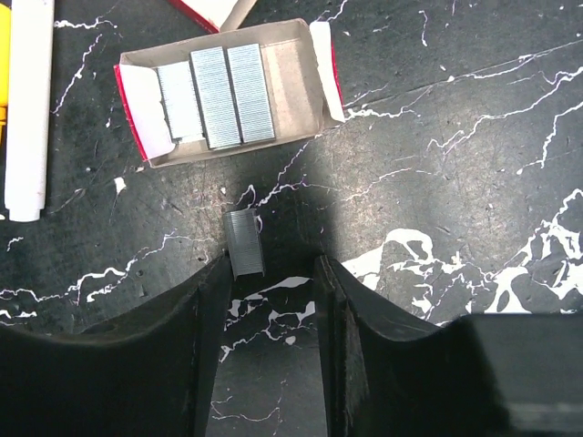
<question>How far does the camera sit from the point at (x=370, y=47), in centimeters? Reply in plain English.</question>
<answer>Approximately 13.9cm.</answer>
<question>Camera distance of the point at (x=423, y=257), in centimeters? Reply in plain English.</question>
<answer>15.2cm, roughly.</answer>
<question>How far is the point at (x=335, y=135) away from the point at (x=189, y=170), in centimeters? Reply in plain English.</question>
<answer>Looks like 6.1cm.</answer>
